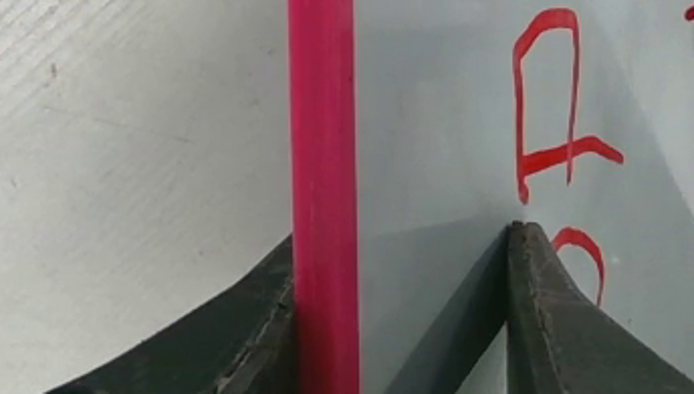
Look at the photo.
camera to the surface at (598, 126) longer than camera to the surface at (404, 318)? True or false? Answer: true
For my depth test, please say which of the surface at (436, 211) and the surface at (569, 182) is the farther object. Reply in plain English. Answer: I think the surface at (569, 182).
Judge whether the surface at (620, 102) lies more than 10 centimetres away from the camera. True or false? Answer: true
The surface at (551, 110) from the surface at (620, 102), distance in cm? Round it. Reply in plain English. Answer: It comes to 4 centimetres.
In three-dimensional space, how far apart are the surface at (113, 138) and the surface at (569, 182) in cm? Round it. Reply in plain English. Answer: About 18 centimetres, straight-line.
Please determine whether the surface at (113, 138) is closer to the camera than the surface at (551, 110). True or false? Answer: false
